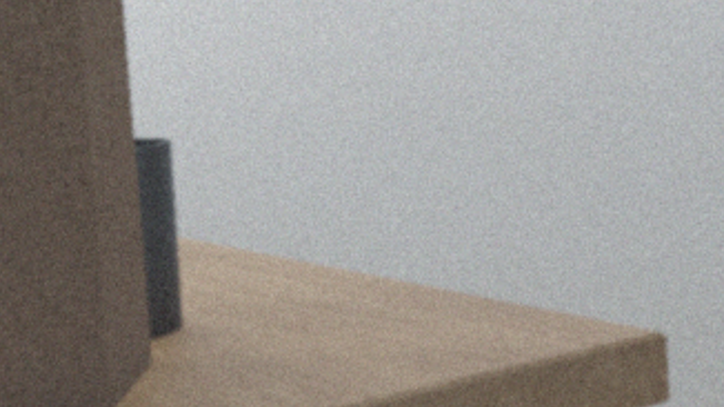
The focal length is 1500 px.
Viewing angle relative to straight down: 82 degrees
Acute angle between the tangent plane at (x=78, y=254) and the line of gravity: 0 degrees
